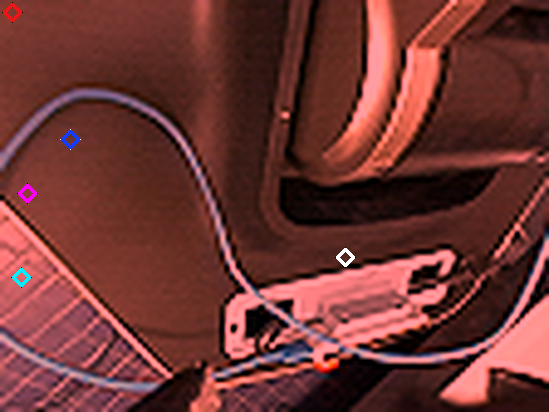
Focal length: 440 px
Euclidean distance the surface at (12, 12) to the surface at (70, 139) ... 5.8 centimeters
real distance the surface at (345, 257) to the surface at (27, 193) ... 21.6 centimeters
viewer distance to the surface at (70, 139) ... 20.8 centimeters
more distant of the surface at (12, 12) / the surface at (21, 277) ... the surface at (21, 277)
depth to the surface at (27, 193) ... 20.5 centimeters
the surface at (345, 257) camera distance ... 33.0 centimeters
